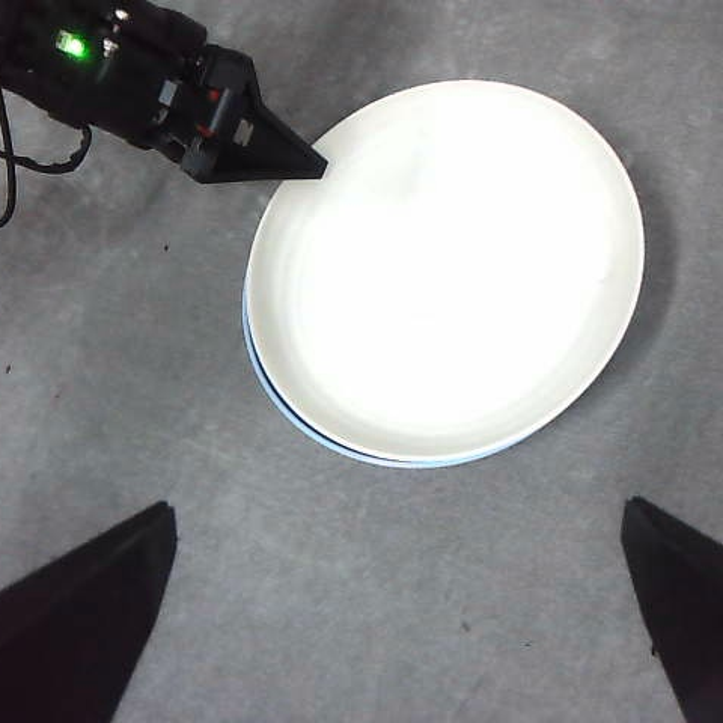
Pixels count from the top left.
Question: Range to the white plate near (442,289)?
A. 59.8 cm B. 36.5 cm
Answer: B

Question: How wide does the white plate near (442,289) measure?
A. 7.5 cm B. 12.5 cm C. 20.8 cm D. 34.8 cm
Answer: C

